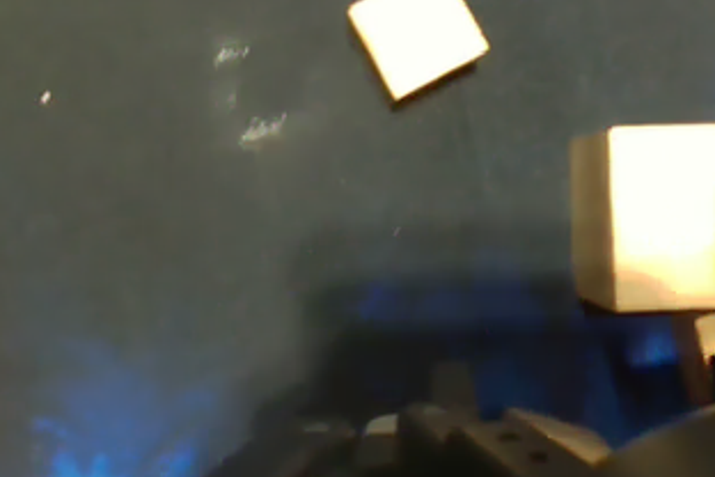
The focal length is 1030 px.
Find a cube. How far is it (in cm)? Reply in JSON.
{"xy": [679, 189], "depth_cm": 28.3}
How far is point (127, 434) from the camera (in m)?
0.313
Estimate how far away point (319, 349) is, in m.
0.319
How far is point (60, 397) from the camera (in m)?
0.311
